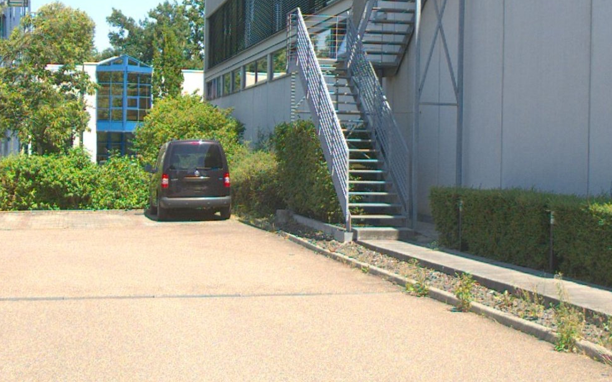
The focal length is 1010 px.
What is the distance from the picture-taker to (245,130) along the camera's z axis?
3554 cm

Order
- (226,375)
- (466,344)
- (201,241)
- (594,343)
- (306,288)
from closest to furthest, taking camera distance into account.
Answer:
1. (226,375)
2. (594,343)
3. (466,344)
4. (306,288)
5. (201,241)

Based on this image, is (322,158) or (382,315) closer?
(382,315)

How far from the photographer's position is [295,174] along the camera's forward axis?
21.0 m

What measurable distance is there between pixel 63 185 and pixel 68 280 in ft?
46.9

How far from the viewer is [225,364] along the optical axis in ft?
25.2

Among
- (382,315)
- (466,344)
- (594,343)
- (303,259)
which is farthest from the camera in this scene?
(303,259)

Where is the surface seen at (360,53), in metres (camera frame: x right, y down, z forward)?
(1.11, -2.65, 20.25)

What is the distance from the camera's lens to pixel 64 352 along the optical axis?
8.21 meters

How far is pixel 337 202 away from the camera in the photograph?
18.9 m

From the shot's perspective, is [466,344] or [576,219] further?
[576,219]

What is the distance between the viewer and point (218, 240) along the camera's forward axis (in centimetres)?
1902

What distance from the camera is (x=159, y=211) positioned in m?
23.8

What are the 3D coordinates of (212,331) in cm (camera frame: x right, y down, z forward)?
(-84, 121, 910)

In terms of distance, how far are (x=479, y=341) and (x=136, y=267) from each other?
7160mm

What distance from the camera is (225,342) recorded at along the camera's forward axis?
8.64 metres

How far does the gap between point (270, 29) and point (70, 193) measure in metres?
12.1

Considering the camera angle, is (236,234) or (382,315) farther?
(236,234)

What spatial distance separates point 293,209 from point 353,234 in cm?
470

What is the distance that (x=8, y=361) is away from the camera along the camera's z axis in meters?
7.95

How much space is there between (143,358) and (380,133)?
38.1 ft

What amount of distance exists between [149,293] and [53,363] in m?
4.00

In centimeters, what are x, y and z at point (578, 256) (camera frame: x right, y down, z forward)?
(315, 72, 1158)
